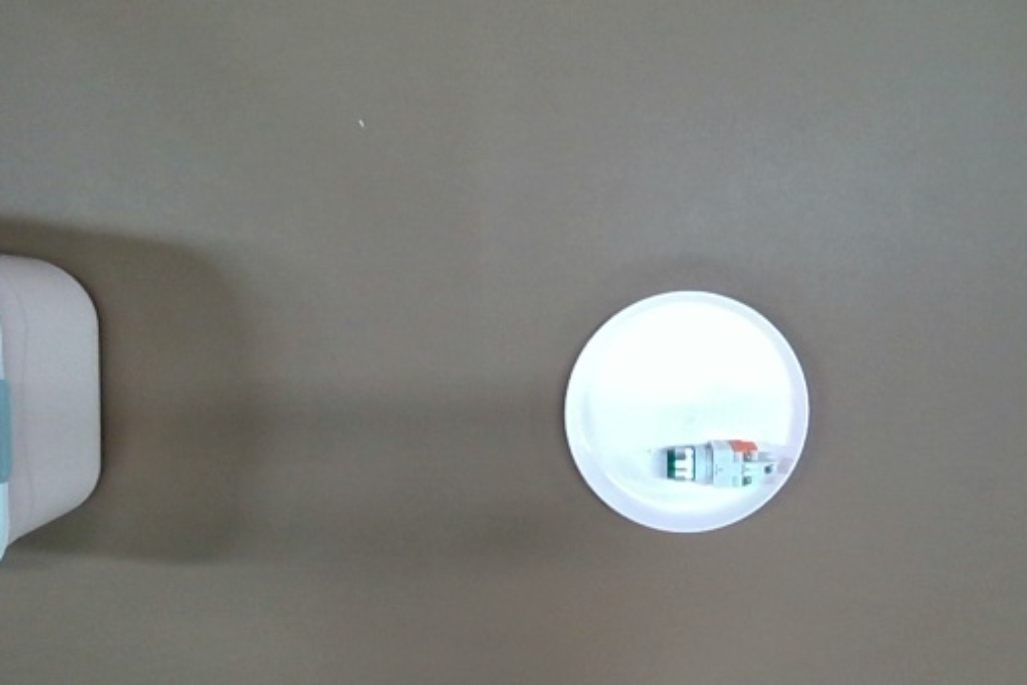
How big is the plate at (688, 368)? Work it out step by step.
True span ≈ 18.4 cm
Opposite edges: (565, 411), (806, 411)
Apparent span = 806 - 565 = 241 px
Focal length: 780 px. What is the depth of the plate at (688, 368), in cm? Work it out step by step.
Depth = focal length * true span / apparent span = 780 * 18.4 / 241 = 59.6 cm
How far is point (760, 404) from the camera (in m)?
0.601
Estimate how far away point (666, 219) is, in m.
0.579
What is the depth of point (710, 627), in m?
0.641
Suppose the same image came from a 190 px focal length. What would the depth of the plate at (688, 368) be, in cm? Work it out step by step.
Depth = focal length * true span / apparent span = 190 * 18.4 / 241 = 14.5 cm
